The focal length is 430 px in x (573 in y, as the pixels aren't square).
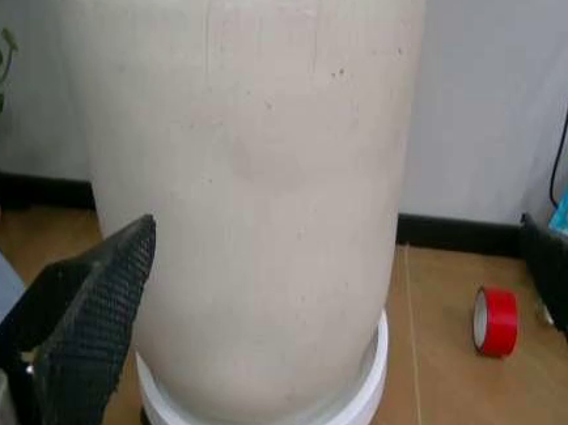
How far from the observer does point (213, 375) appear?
17.95 inches

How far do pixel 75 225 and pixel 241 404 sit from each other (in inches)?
29.51

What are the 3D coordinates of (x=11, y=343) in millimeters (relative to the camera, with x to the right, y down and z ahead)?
(-50, 18, 77)

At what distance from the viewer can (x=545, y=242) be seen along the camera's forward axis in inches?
4.23

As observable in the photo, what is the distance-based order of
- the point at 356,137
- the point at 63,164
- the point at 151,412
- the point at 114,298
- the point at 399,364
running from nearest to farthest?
the point at 114,298 → the point at 356,137 → the point at 151,412 → the point at 399,364 → the point at 63,164

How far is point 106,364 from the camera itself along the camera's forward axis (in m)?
0.090

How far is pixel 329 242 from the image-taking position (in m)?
0.403

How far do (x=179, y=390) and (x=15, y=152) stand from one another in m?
0.853

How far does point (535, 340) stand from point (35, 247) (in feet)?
3.512

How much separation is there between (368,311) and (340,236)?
114mm

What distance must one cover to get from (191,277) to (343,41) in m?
0.212

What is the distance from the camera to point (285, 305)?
41.6 cm

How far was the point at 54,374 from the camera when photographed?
0.072m

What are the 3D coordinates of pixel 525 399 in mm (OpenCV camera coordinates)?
(398, 231, 680)

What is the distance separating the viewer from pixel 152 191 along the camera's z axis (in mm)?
378

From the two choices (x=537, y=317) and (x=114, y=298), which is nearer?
(x=114, y=298)

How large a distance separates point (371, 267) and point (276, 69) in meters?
0.209

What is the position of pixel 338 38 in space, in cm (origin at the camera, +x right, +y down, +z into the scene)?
(4.2, -10.1, 32.9)

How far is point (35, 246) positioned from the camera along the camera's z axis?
3.251 ft

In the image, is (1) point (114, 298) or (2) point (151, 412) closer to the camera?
(1) point (114, 298)

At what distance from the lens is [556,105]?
0.806 metres

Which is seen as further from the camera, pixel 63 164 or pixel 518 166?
pixel 63 164

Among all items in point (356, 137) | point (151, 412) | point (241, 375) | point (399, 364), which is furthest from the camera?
point (399, 364)
